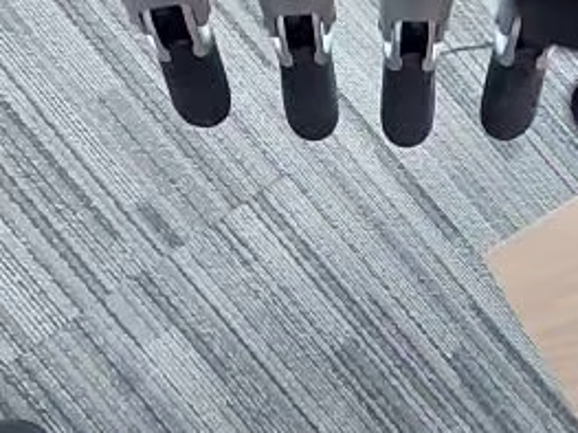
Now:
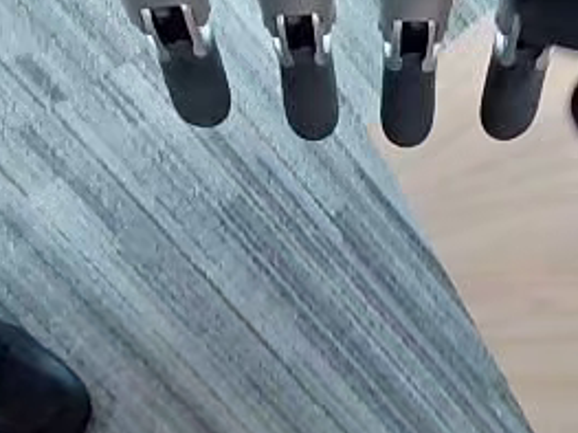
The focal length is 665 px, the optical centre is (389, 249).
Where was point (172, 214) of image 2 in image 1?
[283, 360]
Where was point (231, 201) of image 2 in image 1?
[344, 344]
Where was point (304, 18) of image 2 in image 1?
on the gripper
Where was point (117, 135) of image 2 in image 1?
[231, 278]
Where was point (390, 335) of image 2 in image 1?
out of view
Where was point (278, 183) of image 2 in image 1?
[390, 323]
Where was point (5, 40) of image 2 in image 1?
[127, 188]
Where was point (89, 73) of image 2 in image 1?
[205, 218]
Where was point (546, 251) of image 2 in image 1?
out of view
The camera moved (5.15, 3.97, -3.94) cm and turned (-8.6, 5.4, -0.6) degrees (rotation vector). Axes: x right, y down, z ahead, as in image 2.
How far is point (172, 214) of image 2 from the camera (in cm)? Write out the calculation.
In image 1: (283, 360)
Lens distortion: small
Without the rotation = (283, 360) rotated by (8.6, -5.4, 0.6) degrees = (219, 259)
Shift in x = 219 - 172 = 47 px
Pixels from centre = 219 - 389 = -170 px
Depth = (focal length · move right - pixels from centre · move ahead) / shift = (665 · 5.15 - (-170) · (-3.94)) / 47 = (3424.75 - 669.8) / 47 = 2754.95 / 47 = 58.6 cm
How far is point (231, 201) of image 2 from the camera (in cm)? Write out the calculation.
In image 1: (344, 344)
Lens distortion: small
Without the rotation = (344, 344) rotated by (8.6, -5.4, 0.6) degrees = (281, 243)
Shift in x = 281 - 231 = 50 px
Pixels from centre = 281 - 389 = -108 px
Depth = (focal length · move right - pixels from centre · move ahead) / shift = (665 · 5.15 - (-108) · (-3.94)) / 50 = (3424.75 - 425.52) / 50 = 2999.23 / 50 = 60.0 cm
